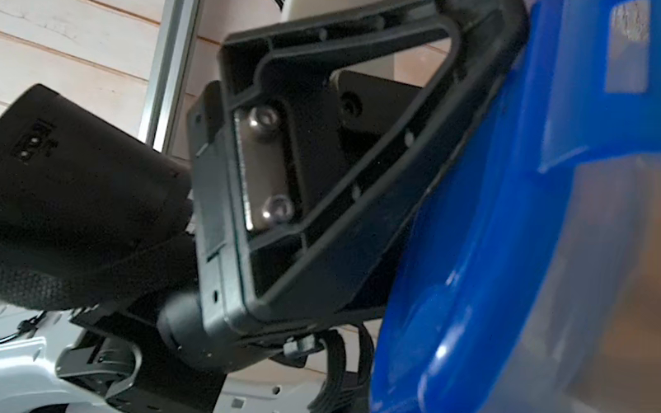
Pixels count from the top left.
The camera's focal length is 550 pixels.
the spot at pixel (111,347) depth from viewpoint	267 millimetres
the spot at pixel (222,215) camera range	142 millimetres
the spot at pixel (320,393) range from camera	375 millimetres
